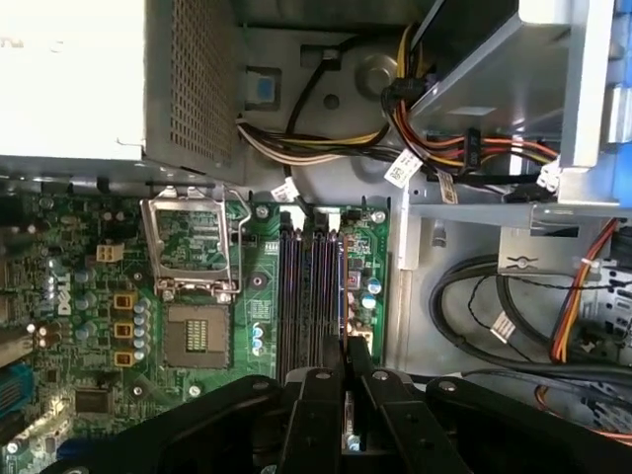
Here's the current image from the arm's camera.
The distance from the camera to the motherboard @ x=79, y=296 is 243 millimeters.
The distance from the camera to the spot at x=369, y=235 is 245 millimeters.
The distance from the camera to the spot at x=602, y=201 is 99 millimeters.
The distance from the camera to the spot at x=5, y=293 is 241 millimeters.
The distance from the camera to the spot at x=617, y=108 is 94 millimeters.
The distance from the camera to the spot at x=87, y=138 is 97 millimeters.
